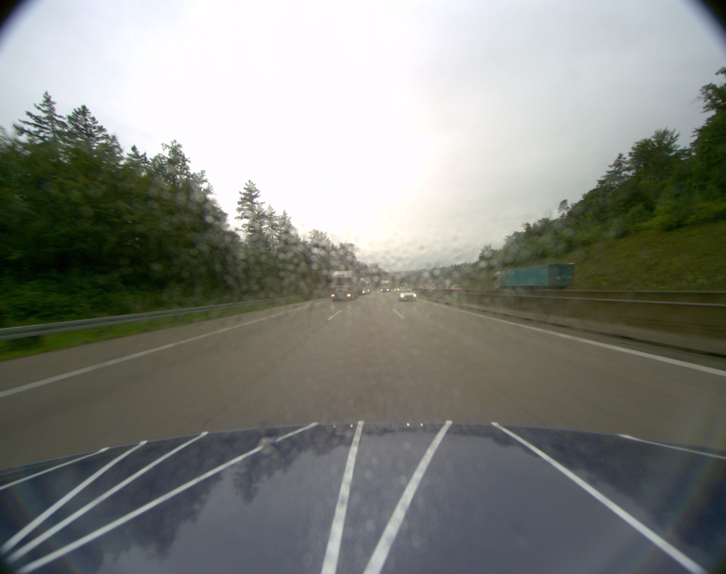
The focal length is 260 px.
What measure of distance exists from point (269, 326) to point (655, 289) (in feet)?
125

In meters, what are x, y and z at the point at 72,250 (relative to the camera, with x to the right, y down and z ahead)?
(-14.57, -1.83, 12.95)

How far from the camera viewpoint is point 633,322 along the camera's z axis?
6.85 m

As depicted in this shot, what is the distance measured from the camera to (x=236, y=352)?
23.5 feet

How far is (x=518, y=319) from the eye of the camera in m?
11.8

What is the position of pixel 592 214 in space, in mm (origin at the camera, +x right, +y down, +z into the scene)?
(55929, -17733, 64257)

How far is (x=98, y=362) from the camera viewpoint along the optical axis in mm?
6494

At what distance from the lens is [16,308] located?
31.9 feet

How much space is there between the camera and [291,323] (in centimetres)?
1281

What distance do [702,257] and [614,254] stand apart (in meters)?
12.9

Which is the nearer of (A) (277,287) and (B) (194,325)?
(B) (194,325)

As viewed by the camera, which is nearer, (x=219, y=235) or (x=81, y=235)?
(x=81, y=235)

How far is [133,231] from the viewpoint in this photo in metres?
13.9

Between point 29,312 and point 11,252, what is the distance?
2599mm

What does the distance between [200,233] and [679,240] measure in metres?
52.6

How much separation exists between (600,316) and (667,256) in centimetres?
3678

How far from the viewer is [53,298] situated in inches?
425

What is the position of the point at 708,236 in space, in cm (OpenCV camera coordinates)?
(3808, -555, 2913)

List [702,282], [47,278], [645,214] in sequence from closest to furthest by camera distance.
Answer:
[47,278]
[702,282]
[645,214]

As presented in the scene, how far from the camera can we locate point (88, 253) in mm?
12371

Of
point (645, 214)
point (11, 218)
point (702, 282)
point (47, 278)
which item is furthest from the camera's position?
point (645, 214)

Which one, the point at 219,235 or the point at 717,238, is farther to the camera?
the point at 717,238

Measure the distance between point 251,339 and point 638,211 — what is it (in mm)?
73553
